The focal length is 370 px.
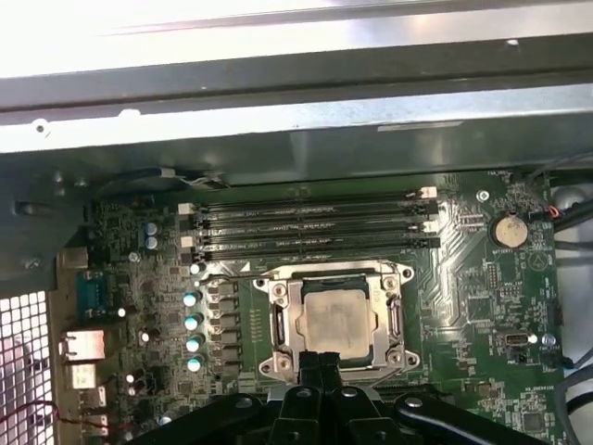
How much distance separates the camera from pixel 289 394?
11.6 centimetres

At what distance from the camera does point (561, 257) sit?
247 mm

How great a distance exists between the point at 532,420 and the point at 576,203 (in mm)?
145

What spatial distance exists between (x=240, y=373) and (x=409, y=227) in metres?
0.14

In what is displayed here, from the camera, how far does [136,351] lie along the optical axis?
0.24 metres

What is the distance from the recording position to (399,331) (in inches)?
9.01

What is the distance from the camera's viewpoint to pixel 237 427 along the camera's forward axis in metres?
0.10

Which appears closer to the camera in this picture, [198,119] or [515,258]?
[198,119]

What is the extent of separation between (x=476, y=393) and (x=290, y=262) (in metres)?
0.15

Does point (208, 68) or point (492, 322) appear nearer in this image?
point (208, 68)

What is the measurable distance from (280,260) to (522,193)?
0.16 m

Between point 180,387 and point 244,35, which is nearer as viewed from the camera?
point 180,387

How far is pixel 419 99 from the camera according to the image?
8.9 centimetres

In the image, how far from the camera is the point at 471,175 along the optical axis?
0.23 m

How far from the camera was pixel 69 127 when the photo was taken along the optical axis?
0.300 feet

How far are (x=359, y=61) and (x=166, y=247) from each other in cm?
18.9

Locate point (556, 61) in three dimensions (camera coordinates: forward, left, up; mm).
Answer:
(86, -62, 39)

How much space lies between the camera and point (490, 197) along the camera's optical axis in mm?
235

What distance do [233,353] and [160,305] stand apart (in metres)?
0.06

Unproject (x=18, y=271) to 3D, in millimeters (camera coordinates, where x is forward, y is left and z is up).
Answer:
(171, 129, -21)

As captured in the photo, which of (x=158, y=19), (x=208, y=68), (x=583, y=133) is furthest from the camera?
(x=158, y=19)

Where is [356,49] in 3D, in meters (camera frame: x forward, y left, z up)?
(0.088, -0.015, 0.042)

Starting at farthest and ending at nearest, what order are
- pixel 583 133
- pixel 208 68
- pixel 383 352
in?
1. pixel 383 352
2. pixel 583 133
3. pixel 208 68
